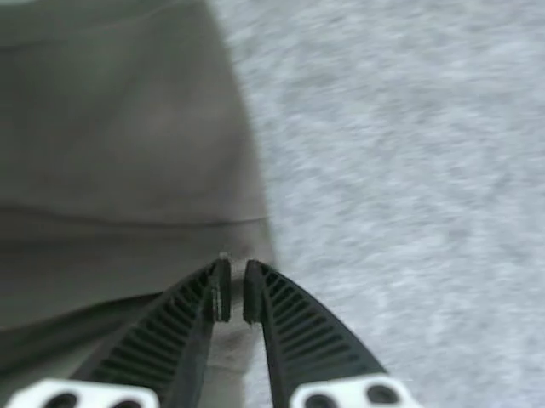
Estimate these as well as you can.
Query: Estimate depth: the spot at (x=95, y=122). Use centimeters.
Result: approximately 13.5cm
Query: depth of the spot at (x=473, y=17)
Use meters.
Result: approximately 0.156m
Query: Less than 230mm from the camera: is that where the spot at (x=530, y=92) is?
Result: yes
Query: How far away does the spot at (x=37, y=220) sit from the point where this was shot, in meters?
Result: approximately 0.133m
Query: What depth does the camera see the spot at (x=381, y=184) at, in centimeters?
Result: approximately 15.4cm
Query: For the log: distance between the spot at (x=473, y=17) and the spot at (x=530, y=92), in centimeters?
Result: approximately 3.9cm
